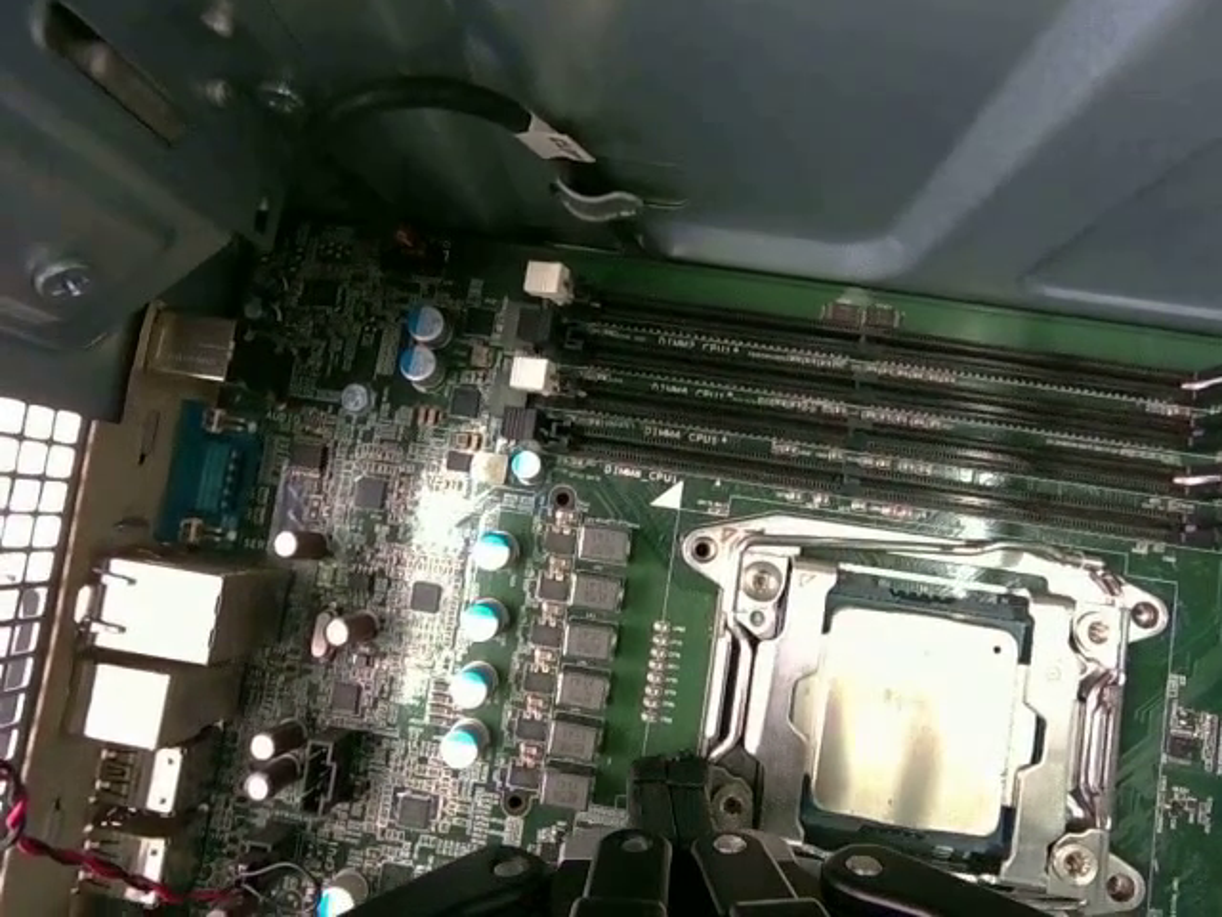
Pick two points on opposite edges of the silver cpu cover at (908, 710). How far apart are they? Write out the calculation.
Actual size ≈ 8.3 cm
Endpoints: (711, 687), (1117, 735)
Size in the image = sqrt((1117 - 711)^2 + (735 - 687)^2) = 409 px
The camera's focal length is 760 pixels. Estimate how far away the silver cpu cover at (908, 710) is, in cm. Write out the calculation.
Distance = focal length * actual size / size in the image = 760 * 8.3 / 409 = 15.4 cm
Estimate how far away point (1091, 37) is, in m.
0.09
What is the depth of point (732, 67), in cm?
10.9
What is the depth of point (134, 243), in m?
0.11
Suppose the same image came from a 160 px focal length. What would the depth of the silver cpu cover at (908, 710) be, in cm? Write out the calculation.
Distance = focal length * actual size / size in the image = 160 * 8.3 / 409 = 3.2 cm
